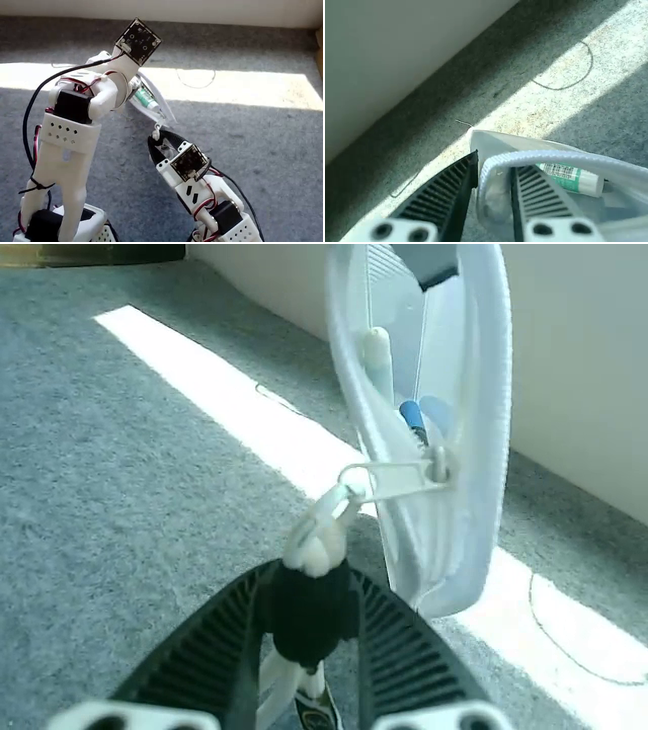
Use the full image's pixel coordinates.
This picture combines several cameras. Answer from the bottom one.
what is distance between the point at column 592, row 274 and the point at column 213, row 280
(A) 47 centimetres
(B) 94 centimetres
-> A
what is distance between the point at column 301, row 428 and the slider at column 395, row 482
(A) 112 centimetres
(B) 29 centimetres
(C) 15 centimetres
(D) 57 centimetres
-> B
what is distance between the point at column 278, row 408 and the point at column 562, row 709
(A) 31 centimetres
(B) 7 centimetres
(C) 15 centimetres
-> A
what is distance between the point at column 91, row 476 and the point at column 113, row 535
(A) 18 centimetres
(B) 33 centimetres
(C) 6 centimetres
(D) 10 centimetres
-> C
